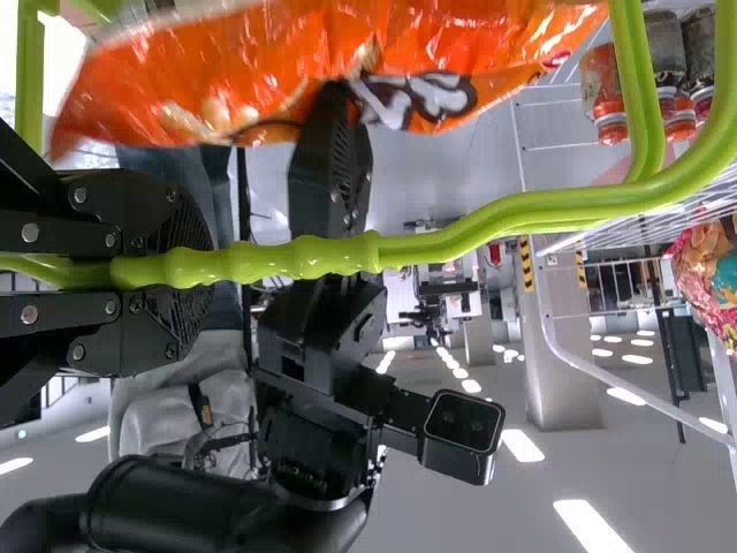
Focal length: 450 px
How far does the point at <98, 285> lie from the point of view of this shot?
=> 13.9 cm
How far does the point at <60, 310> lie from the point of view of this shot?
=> 11.8 cm
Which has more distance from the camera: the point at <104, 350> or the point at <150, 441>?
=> the point at <150, 441>
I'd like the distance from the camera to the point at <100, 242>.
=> 13.3 cm
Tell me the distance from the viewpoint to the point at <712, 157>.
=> 14.3 cm
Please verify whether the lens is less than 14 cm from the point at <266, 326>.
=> nope
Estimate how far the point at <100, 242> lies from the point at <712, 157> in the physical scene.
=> 19.1 cm
